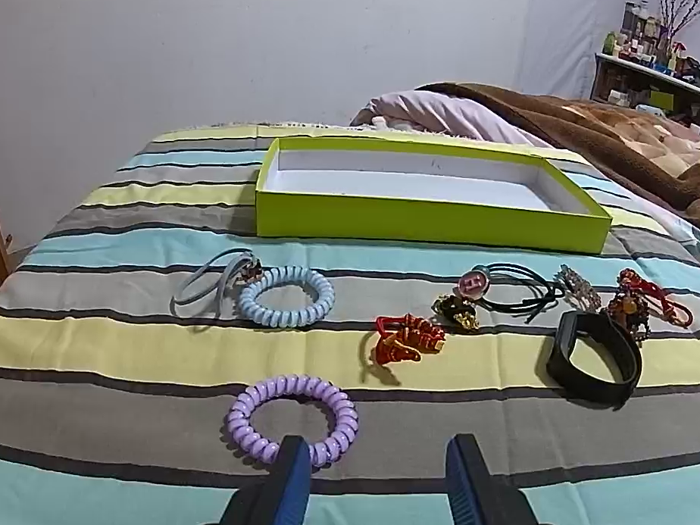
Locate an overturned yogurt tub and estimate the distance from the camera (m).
No overturned yogurt tub in view, so I can't say.
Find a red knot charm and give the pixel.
x=409, y=339
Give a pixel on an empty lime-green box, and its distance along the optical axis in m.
x=427, y=220, 0.323m
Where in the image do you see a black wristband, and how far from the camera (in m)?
x=595, y=357, 0.250m
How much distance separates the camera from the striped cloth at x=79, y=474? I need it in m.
The z-distance from the camera to the striped cloth at x=79, y=474 is 0.156m.
